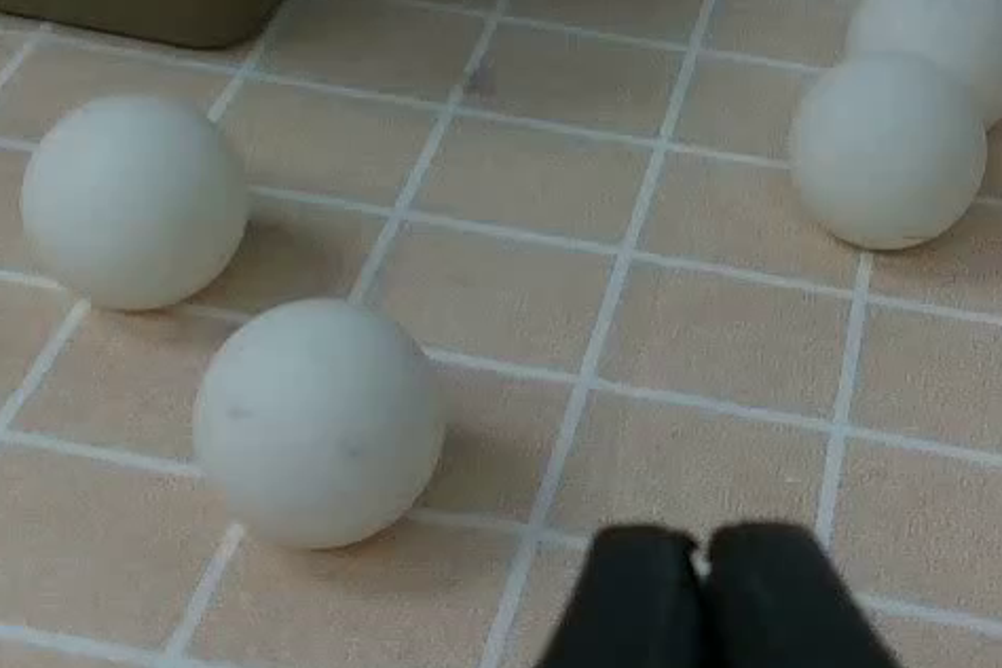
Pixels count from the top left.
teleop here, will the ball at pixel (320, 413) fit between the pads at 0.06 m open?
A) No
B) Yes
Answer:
B
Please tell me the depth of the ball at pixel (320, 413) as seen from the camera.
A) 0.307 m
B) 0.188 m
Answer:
A
